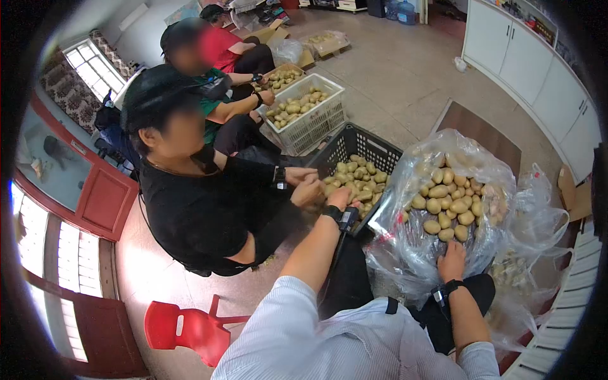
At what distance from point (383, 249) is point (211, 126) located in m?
1.05

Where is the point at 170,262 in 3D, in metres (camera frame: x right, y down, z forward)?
(-1.109, 0.544, 1.168)

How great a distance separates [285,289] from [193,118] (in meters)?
0.42

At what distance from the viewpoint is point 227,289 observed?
0.98m

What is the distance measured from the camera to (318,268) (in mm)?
384

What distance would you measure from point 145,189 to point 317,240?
0.46m

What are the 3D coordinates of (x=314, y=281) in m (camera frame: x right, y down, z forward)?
(0.007, 0.180, 0.367)

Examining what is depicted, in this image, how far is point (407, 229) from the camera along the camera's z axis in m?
0.63

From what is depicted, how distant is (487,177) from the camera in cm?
50.2

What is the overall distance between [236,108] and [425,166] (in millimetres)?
854

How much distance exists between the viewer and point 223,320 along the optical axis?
671mm

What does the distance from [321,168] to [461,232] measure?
0.71 meters

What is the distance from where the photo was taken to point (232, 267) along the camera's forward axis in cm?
64.1

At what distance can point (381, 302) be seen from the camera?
0.47 meters

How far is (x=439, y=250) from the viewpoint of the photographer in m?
0.58

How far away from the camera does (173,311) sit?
0.62 metres

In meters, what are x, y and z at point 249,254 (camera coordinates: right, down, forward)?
(-0.169, 0.170, 0.505)
